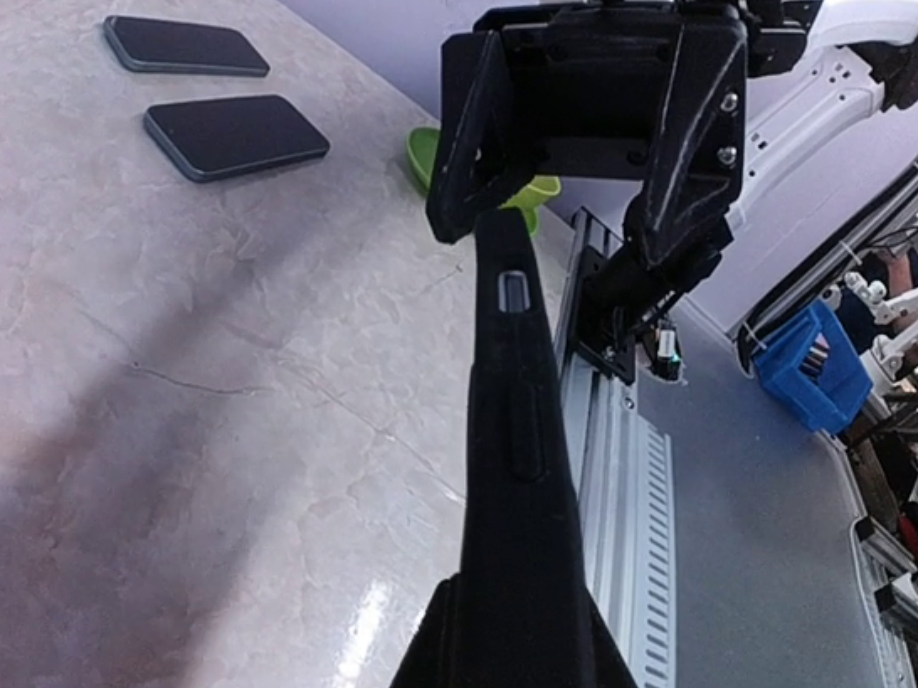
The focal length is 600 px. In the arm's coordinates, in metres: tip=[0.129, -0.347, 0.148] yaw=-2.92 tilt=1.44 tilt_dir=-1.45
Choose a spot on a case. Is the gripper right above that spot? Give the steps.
Case: at (237, 137)
Spot straight below the gripper: below the picture
Gap right in the picture ≈ -0.132 m
Gap up in the picture ≈ 0.320 m
Picture right, in the arm's axes = (cos(yaw), sin(yaw)) = (cos(-2.92), sin(-2.92)) = (-0.976, -0.220)
Picture up, in the arm's axes = (-sin(yaw), cos(yaw)) = (0.220, -0.976)
Move = gap right × picture right + gap up × picture up = -0.132 × (-0.976, -0.220) + 0.320 × (0.220, -0.976) = (0.199, -0.283) m
Goal = tip + move = (0.129, -0.347) + (0.199, -0.283) = (0.328, -0.630) m
Distance to move = √(0.199² + (-0.283)²) = 0.346 m
Lined up (within 0.02 m)? 0.346 ≥ 0.02, so no
